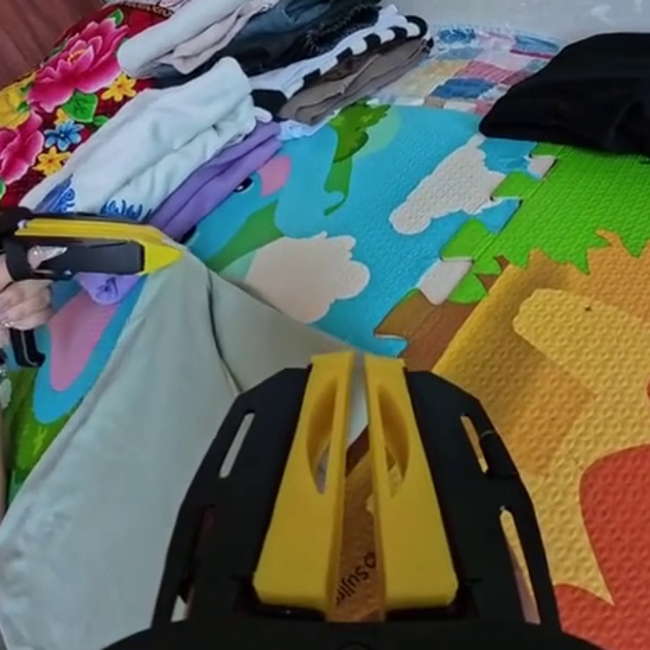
How far away does the spot at pixel (640, 110) sit from the point where this was shot? Round it. Say it as you would aloud.
=> Twenty-seven centimetres
Under 20 centimetres from the camera, the spot at pixel (363, 252)?
=> No
From the camera, how far is the spot at pixel (556, 178)? Round it. Say it as you would aloud.
=> Thirty-five centimetres
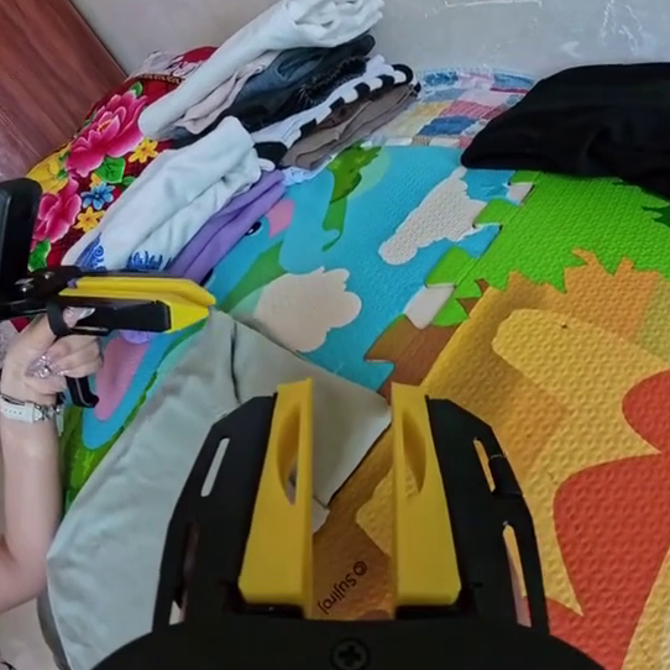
How far away does the spot at pixel (439, 288) sit from the point where this was shot? Round it. Say it as you would aloud.
=> Thirty-two centimetres
Under 30 centimetres from the camera, the spot at pixel (608, 469)?
=> Yes
From the camera, how far is the spot at pixel (105, 647)? Round it. Say it as you would aloud.
=> Twenty centimetres
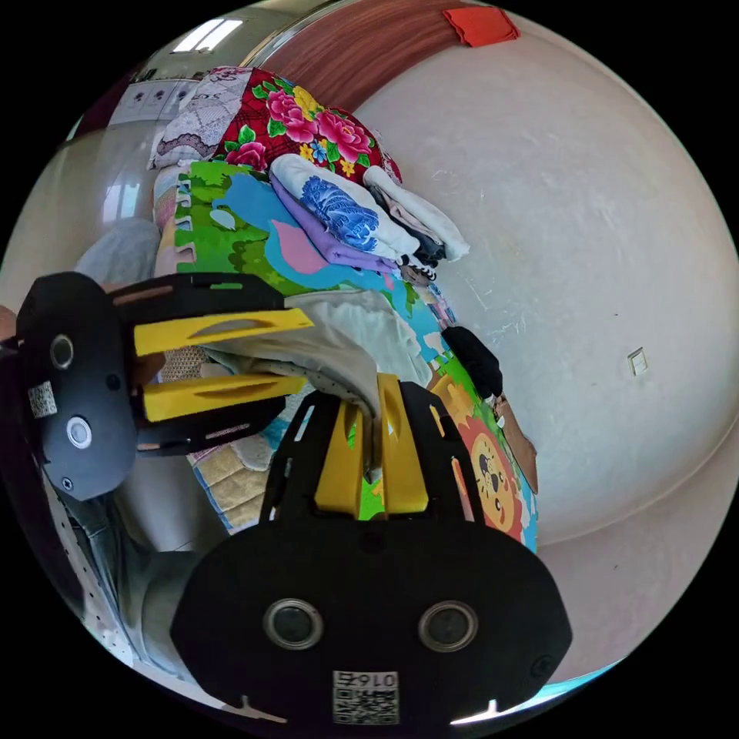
How far away does the spot at pixel (392, 327) sit from the point where this was shot? Round it. Say it as you would aloud.
=> Forty-nine centimetres
Under 200 centimetres from the camera, the spot at pixel (499, 302)?
=> Yes
From the camera, how far is the spot at pixel (437, 536)? Round it. Say it as you would aloud.
=> Five centimetres
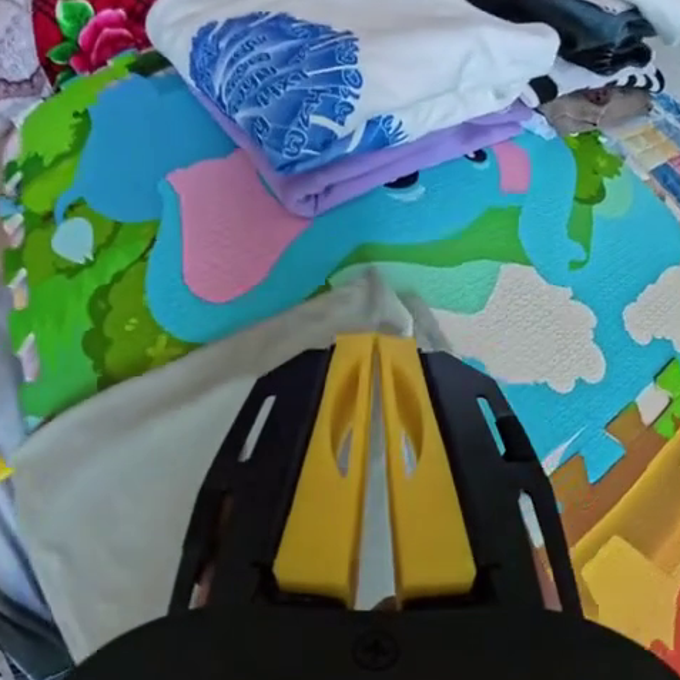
How far away does the spot at pixel (103, 80) sit from the point where this was shot? Round it. Say it as you would aloud.
=> Fifty-two centimetres
Under 70 centimetres from the camera, the spot at pixel (593, 317)?
=> Yes
From the camera, how far is the spot at pixel (40, 448)? Round it. Say it as you would aloud.
=> Thirty centimetres
